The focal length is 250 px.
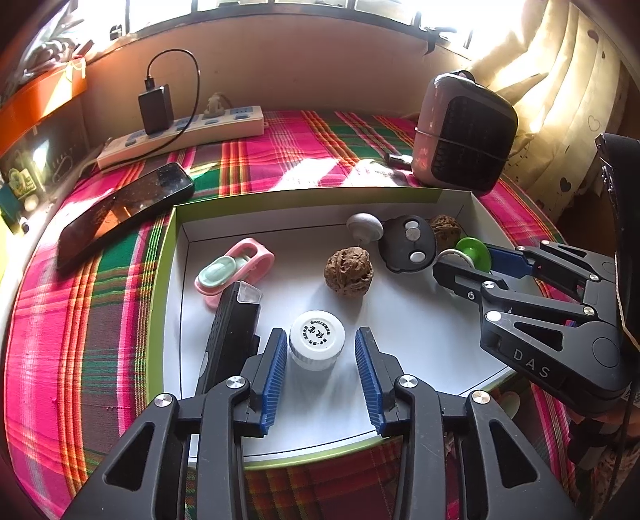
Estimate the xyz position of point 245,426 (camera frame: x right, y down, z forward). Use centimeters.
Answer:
(-2.3, 4.8, 6.4)

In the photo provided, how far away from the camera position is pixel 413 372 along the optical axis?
0.407 ft

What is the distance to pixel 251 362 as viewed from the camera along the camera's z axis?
9.1 centimetres

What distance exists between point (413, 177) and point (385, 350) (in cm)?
20.4

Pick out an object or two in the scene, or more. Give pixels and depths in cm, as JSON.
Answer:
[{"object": "green-edged white box", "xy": [168, 256], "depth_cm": 12.1}, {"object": "black phone", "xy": [124, 208], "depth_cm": 16.8}, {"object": "white-capped small bottle", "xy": [317, 340], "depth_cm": 11.2}, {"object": "pink clip", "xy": [234, 268], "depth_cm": 12.6}]

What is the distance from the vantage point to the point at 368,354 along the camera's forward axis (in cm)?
9.7

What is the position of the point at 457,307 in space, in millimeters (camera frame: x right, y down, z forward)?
(97, 25, 153)

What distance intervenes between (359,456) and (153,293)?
127 mm

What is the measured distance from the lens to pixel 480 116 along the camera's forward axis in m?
0.167

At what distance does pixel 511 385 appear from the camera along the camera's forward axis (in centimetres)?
11.9

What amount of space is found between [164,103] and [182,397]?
1.109ft

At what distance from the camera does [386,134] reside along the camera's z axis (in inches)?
13.35

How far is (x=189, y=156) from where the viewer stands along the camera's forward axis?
24.7 cm

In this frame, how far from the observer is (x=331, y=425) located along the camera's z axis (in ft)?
0.340

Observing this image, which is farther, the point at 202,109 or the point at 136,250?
the point at 202,109

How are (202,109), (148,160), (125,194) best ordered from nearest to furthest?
(125,194) → (148,160) → (202,109)

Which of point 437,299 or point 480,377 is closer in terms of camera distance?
point 480,377

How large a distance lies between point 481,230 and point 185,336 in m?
0.237
